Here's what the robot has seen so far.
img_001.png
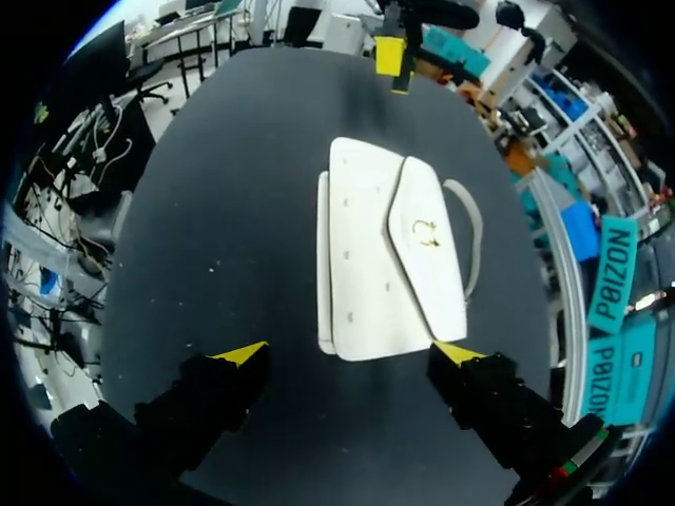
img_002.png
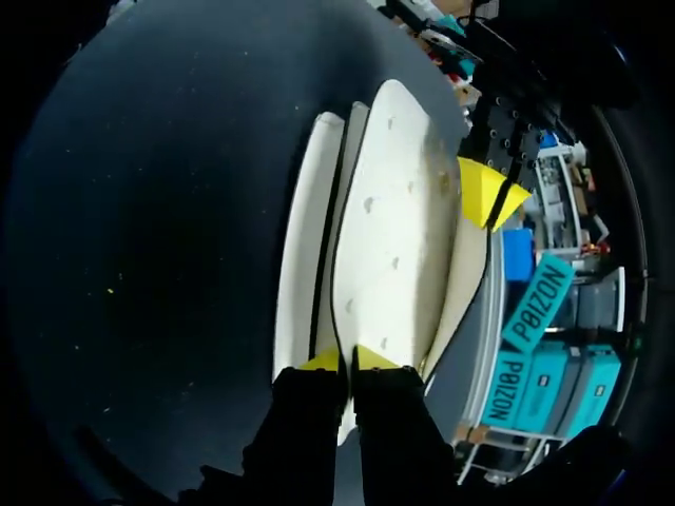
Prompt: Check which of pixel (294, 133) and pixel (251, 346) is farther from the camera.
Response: pixel (294, 133)

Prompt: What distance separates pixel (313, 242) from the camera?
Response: 0.139 metres

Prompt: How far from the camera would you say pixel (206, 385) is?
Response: 0.095 metres

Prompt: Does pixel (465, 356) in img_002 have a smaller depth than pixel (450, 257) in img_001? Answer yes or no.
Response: no

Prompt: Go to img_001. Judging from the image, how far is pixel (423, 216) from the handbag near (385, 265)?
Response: 0.065 metres

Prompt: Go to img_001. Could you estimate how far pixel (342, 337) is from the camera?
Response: 0.143 metres

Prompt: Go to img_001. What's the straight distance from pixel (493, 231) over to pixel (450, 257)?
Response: 0.186 metres

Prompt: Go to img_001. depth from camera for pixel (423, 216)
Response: 0.197 metres

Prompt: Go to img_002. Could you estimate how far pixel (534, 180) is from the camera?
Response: 0.108 metres

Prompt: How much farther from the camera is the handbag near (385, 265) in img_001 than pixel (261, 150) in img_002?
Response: 0.048 metres

